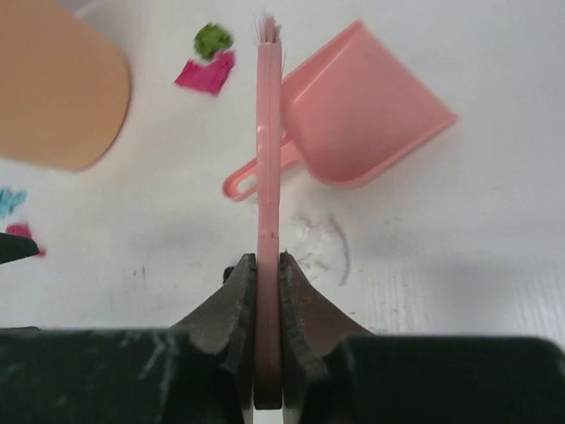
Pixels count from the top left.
> Teleop here, how wide is the green scrap at x=213, y=40 so I can set the jaws?
42 mm
> Tell me: the green scrap at x=213, y=40 or the pink brush at x=270, y=185, which is nearer the camera?
the pink brush
> Along the viewing direction, how far away is the dustpan at x=364, y=112?
360 mm
> What's the as-the-crow-flies distance from the pink brush at x=270, y=185 to the green scrap at x=213, y=40?
392 mm
